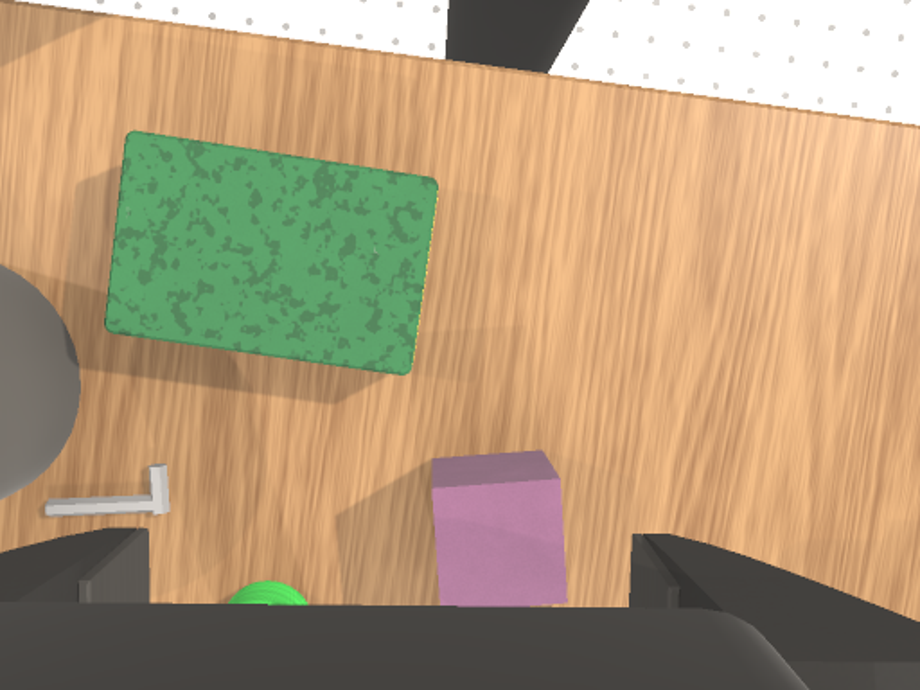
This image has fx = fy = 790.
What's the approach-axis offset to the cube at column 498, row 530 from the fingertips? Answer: 83 millimeters.
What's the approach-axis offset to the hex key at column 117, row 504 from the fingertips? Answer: 116 millimeters.
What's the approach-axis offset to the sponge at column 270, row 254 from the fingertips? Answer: 93 millimeters.
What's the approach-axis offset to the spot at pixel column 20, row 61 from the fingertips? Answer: 124 millimeters.
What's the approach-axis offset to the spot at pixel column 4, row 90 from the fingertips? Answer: 124 millimeters.
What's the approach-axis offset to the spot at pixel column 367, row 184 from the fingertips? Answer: 94 millimeters.
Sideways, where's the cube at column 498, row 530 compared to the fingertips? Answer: Right 28 millimeters.
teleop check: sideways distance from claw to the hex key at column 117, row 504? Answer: Left 105 millimeters.
